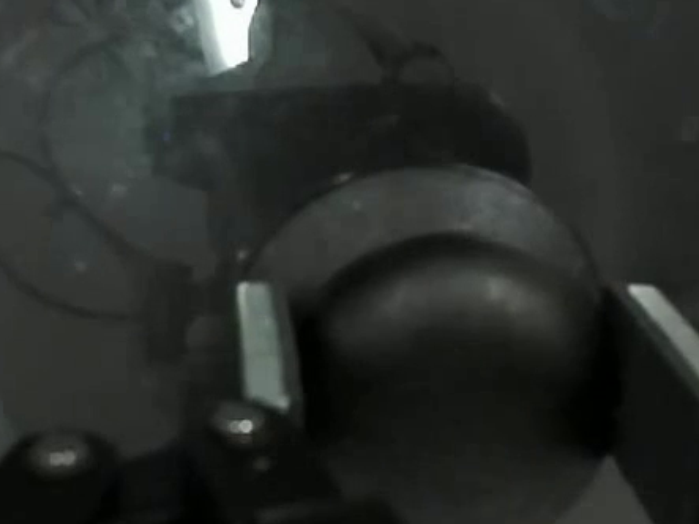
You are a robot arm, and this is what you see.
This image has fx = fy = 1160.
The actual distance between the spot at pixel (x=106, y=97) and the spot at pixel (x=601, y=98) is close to 0.09 m.
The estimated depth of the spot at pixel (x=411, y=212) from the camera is 0.17 m.
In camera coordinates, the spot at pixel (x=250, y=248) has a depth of 0.21 m.
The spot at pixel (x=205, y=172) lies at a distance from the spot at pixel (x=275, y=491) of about 0.10 m.
